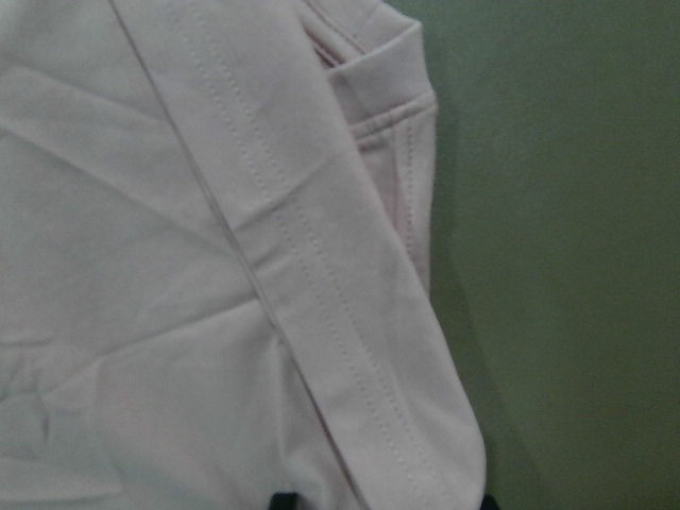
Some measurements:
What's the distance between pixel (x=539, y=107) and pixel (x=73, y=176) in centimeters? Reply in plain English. That's roughly 13.4 centimetres.
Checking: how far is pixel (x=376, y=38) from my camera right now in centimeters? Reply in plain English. It's about 13.8 centimetres away.
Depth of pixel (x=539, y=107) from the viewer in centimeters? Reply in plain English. Somewhere near 14.3 centimetres.
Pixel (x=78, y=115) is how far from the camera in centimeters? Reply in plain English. About 13.6 centimetres from the camera.
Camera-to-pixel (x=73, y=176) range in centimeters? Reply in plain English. Somewhere near 13.7 centimetres.
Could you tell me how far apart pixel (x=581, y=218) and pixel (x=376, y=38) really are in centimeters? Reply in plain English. The distance is about 7.9 centimetres.
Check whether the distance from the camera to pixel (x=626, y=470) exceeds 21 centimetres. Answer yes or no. No
